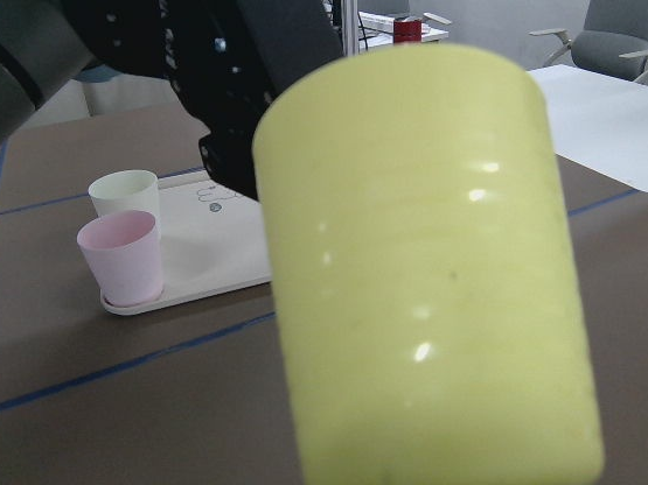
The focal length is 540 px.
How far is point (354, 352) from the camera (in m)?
0.119
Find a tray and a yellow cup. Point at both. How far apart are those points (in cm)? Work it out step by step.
Tray: at (215, 254), depth ≈ 64.0 cm
Yellow cup: at (430, 307), depth ≈ 11.8 cm
Gap across the image ≈ 15.4 cm
Depth gap = 64.0 − 11.8 = 52.2 cm
Straight-line distance = √(gap across the image² + depth gap²) = √(15.4² + 52.2²) = 54.4 cm
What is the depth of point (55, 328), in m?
0.543
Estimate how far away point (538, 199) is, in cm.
14.0
